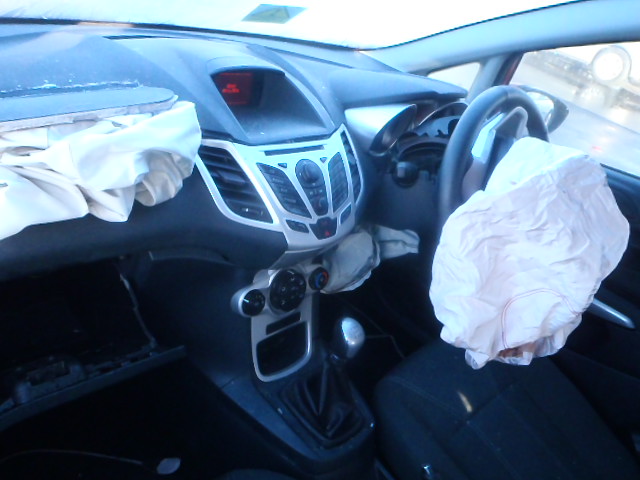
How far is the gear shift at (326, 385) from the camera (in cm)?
81.4
